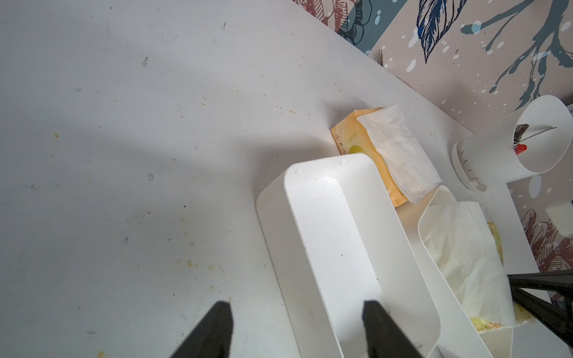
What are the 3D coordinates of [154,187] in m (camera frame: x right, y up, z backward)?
(-0.105, -0.006, -0.194)

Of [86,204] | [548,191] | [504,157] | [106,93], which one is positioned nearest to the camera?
[86,204]

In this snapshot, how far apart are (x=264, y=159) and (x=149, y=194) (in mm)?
112

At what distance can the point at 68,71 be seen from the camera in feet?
0.640

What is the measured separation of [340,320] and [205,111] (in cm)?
23.9

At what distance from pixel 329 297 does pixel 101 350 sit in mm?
177

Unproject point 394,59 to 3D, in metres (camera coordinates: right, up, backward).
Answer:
(0.250, 0.258, -0.523)

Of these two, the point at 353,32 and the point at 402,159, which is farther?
the point at 353,32

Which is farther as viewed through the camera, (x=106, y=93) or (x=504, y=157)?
(x=504, y=157)

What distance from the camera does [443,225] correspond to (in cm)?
26.5

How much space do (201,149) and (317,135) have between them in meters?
0.152

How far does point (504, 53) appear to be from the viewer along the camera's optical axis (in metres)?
0.513

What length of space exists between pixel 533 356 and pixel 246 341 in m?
0.538

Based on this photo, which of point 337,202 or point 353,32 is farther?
point 353,32

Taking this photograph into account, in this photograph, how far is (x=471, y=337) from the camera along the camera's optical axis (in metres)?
0.230

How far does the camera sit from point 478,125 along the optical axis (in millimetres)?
697

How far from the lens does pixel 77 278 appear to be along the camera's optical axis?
155 mm

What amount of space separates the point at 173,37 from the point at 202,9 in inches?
2.68

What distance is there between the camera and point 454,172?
19.22 inches

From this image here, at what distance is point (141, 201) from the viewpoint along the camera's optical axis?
0.612 feet

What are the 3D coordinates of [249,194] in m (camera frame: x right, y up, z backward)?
(-0.036, -0.014, -0.233)

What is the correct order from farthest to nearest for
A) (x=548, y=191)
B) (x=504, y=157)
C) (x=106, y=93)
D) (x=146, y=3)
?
(x=548, y=191) > (x=504, y=157) > (x=146, y=3) > (x=106, y=93)

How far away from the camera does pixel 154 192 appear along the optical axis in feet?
0.634
